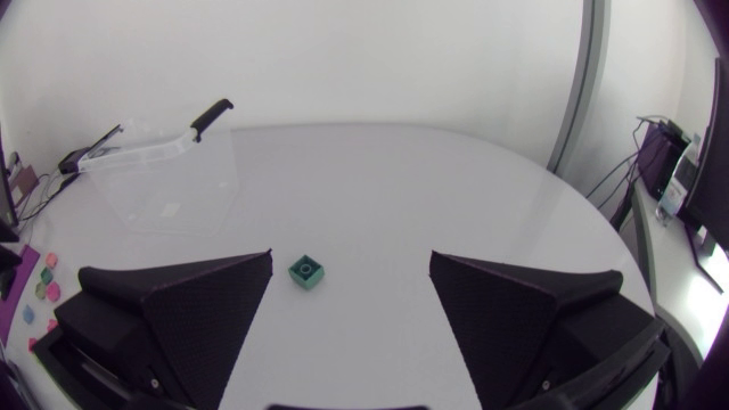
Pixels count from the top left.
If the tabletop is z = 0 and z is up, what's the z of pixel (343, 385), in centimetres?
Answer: about 0.0 cm
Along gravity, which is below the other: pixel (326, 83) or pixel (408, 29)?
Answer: pixel (326, 83)
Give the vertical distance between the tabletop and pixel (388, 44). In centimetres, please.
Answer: about 22.0 cm
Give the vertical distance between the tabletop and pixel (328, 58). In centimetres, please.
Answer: about 18.3 cm
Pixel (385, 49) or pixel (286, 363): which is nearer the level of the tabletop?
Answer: pixel (286, 363)
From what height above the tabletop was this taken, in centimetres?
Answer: about 28.3 cm
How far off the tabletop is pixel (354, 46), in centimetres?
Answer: about 21.1 cm
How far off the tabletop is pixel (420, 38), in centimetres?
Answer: about 24.0 cm
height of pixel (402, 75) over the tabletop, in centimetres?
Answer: about 13.7 cm
